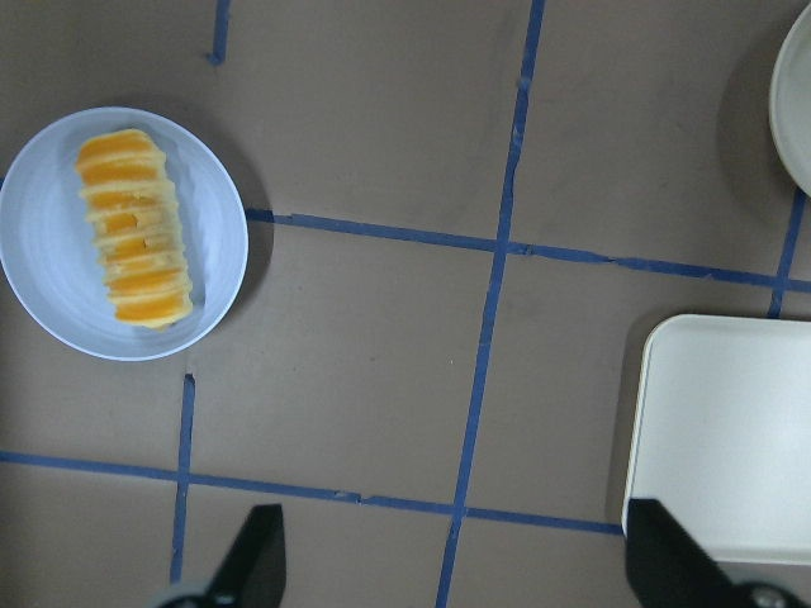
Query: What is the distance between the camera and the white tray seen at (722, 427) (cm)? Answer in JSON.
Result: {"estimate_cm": 51.0}
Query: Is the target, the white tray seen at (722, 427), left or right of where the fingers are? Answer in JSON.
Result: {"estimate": "right"}
